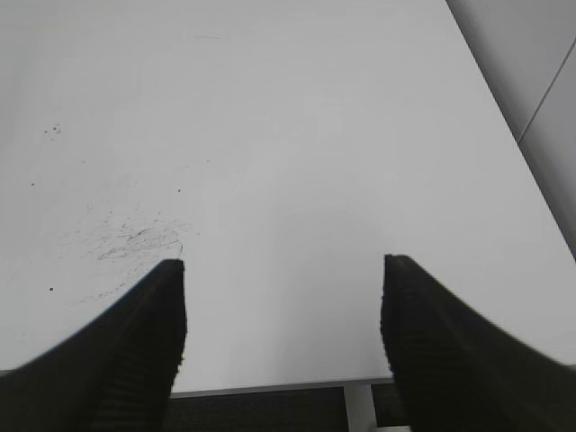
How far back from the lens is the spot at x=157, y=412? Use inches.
Approximately 3.9 in.
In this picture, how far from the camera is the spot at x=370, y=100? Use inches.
About 19.5 in.
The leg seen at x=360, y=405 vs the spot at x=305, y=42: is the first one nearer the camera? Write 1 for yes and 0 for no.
0
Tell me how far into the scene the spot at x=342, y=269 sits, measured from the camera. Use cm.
The depth is 37.6 cm.
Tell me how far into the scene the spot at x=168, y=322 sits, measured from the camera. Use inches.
I'd estimate 4.1 in.
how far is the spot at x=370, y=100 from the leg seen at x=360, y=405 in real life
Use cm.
83.9 cm or so.
